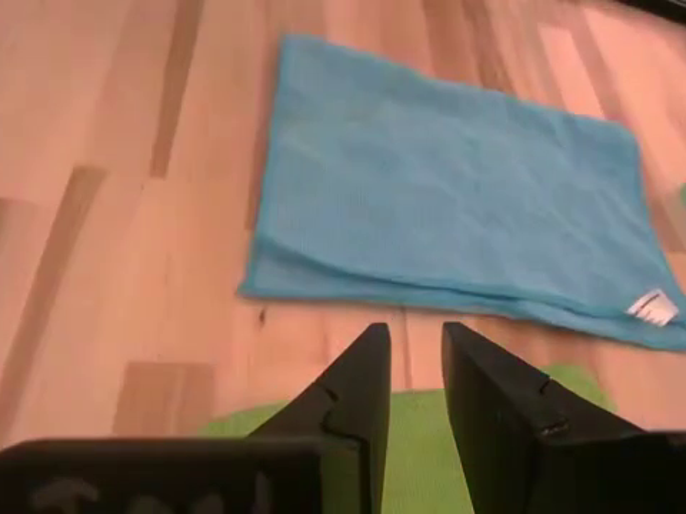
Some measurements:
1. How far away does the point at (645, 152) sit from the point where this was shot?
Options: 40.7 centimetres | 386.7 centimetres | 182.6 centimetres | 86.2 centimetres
40.7 centimetres
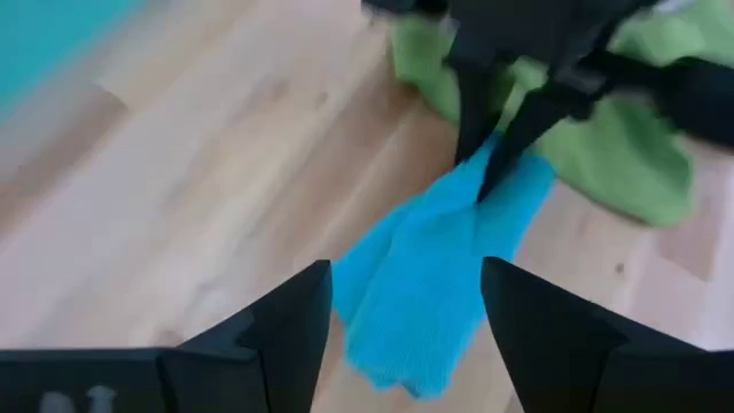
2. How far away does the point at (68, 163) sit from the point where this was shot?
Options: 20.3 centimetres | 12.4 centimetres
20.3 centimetres
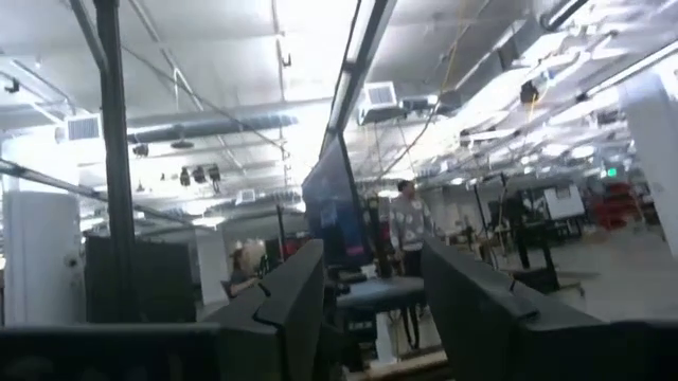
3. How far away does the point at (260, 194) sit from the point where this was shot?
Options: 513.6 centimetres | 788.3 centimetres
513.6 centimetres
